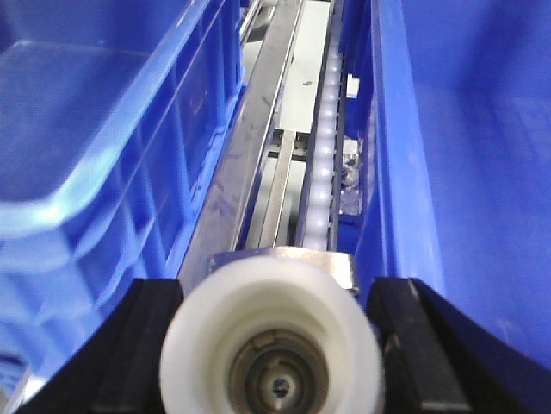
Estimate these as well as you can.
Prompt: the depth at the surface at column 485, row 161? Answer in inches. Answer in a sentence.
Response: I'd say 17.5 inches.

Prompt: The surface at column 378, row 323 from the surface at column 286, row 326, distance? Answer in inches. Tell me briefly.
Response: Approximately 0.8 inches.

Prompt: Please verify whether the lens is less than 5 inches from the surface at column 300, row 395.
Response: yes

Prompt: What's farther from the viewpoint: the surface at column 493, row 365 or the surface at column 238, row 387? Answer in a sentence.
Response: That's the surface at column 238, row 387.

